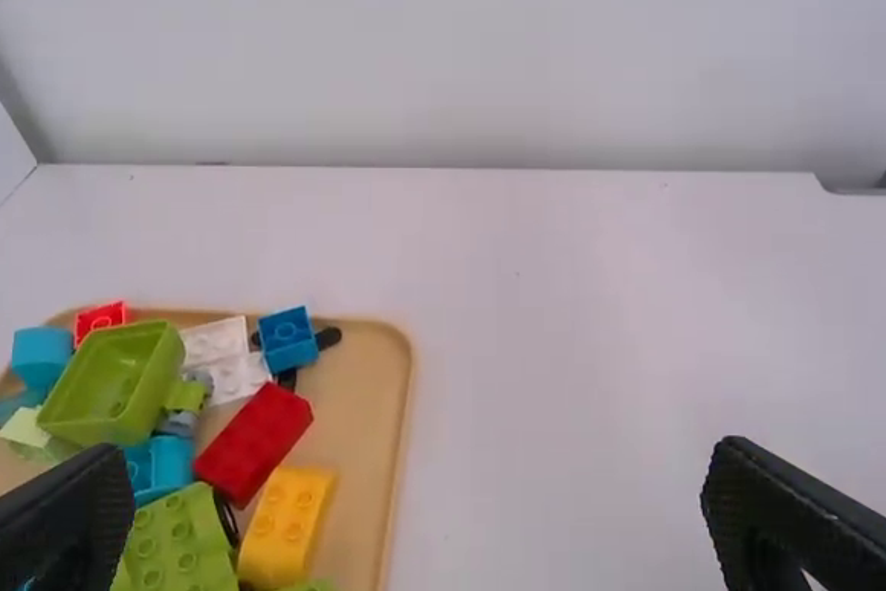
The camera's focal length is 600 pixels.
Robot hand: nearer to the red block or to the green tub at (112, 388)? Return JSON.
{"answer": "red block"}

